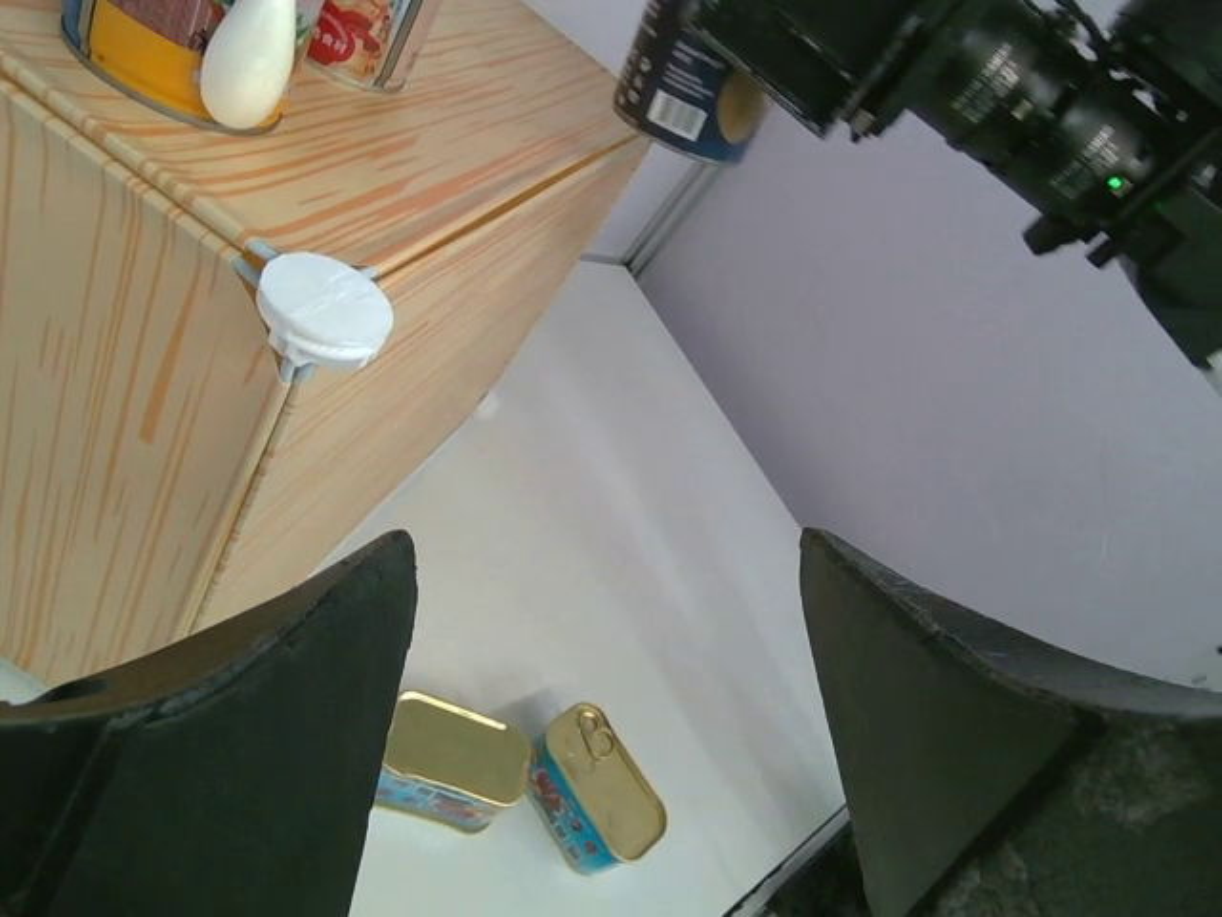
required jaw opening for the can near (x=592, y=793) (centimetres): 7
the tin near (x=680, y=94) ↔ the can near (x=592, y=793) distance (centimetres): 41
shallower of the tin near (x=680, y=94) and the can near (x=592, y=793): tin
